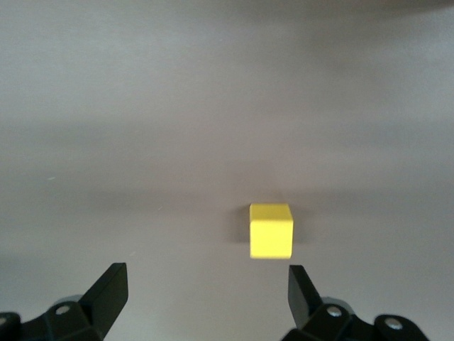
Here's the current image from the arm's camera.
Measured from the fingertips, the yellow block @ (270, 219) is 0.168 meters away.
